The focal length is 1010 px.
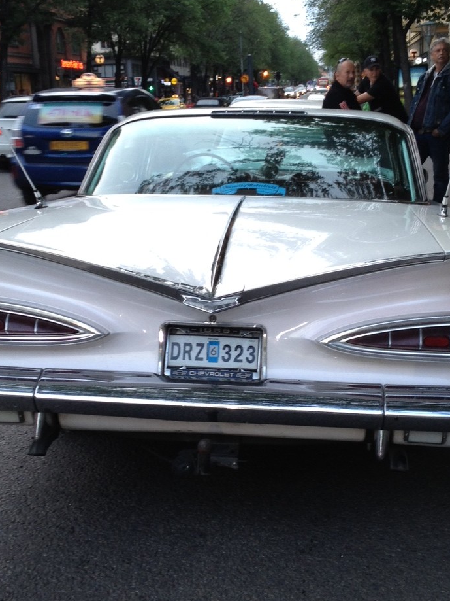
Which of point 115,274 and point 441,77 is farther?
point 441,77

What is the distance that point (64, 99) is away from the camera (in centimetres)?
1455

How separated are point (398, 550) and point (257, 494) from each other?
2.32 feet

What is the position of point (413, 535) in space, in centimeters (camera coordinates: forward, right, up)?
(356, 67, -84)

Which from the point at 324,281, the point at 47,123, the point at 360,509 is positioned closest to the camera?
the point at 324,281

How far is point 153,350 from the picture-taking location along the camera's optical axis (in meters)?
3.21

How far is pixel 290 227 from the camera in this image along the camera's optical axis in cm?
367

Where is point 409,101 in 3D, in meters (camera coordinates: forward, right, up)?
(31.75, 5.77, 6.21)

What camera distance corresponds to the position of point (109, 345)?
3.24m

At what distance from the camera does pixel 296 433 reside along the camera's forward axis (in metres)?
3.15

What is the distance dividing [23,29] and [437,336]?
69.3m

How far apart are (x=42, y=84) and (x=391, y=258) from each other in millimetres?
72636

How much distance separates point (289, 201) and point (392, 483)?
1235 millimetres

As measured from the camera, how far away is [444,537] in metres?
3.54

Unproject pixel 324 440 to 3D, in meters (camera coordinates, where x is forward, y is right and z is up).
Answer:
(3.25, 0.32, -0.45)

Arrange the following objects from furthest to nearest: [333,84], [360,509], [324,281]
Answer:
[333,84]
[360,509]
[324,281]

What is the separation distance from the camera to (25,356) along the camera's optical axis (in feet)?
10.9

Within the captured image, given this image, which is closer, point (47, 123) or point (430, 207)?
point (430, 207)

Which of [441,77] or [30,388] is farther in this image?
[441,77]

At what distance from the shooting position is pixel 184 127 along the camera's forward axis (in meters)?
4.93

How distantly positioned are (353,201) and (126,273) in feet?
4.92

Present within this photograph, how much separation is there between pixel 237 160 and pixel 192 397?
1.87 meters

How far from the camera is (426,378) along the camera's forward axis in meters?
3.17
